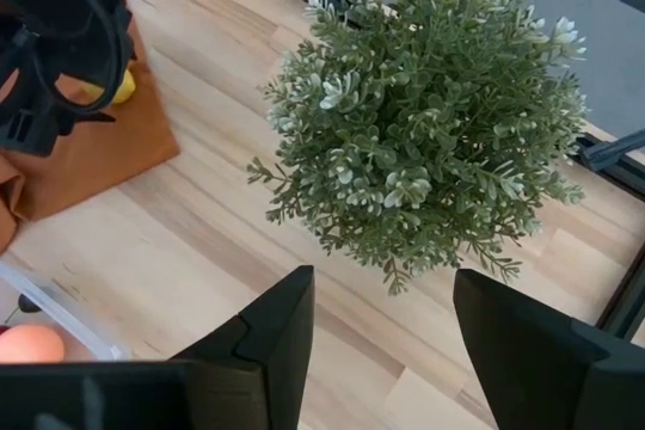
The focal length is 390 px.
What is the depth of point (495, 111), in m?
0.195
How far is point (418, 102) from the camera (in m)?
0.181
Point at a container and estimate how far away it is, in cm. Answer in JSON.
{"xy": [60, 308], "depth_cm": 32.0}
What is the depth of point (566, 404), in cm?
6.4
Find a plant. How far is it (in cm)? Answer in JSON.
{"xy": [425, 115], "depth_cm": 17.0}
